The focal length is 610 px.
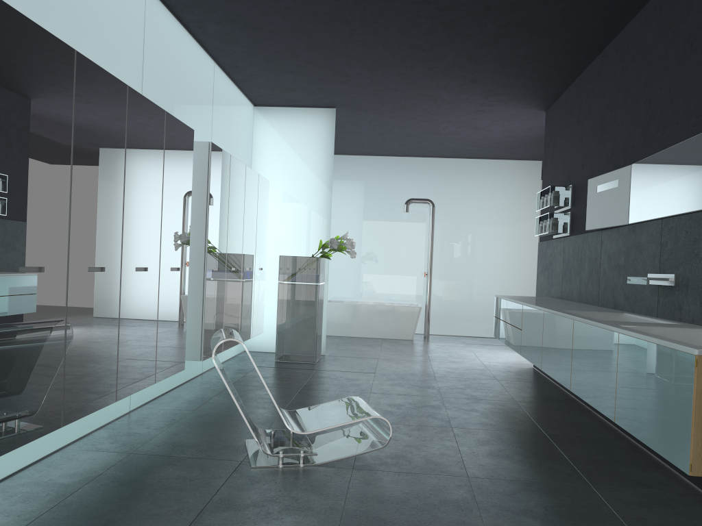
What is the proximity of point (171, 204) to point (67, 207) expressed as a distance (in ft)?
5.24

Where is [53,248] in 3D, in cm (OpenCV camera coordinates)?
(-166, -16, 340)

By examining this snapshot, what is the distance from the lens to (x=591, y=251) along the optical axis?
648 centimetres

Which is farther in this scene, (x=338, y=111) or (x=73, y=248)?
(x=338, y=111)

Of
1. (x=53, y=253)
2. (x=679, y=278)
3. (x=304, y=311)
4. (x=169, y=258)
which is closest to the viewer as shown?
(x=53, y=253)

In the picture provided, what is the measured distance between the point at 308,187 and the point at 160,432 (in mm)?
5231

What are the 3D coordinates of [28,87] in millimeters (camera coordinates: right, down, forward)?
(-1651, -968, 3111)

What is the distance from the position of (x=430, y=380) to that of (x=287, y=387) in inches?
74.7

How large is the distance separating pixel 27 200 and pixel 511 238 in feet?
35.8

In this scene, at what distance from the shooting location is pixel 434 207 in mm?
12183

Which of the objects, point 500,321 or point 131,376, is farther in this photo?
point 500,321

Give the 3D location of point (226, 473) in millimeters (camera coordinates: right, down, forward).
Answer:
(-808, 1283, 3946)

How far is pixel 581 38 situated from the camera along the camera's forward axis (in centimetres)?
615

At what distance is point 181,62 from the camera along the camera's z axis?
20.5 ft

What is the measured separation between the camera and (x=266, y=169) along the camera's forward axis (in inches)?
367

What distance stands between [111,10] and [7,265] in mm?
2678

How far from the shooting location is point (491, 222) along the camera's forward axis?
12831 millimetres

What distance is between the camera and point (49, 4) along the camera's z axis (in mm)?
3926

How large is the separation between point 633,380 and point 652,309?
177 cm

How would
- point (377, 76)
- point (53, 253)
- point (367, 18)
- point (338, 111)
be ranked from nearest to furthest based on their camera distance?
1. point (53, 253)
2. point (367, 18)
3. point (377, 76)
4. point (338, 111)

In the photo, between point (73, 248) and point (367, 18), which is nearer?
point (73, 248)

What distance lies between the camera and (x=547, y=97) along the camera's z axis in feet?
27.0

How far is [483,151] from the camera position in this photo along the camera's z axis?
12047 millimetres
